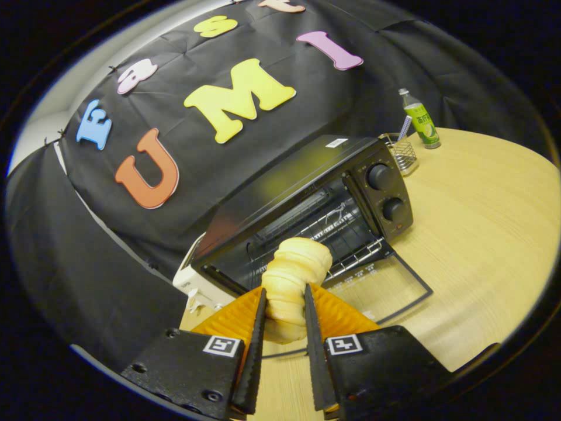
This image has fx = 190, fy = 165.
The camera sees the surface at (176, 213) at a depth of 64 cm.
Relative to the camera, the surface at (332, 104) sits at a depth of 55 cm.
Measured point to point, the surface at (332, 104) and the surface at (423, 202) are 50 cm apart.
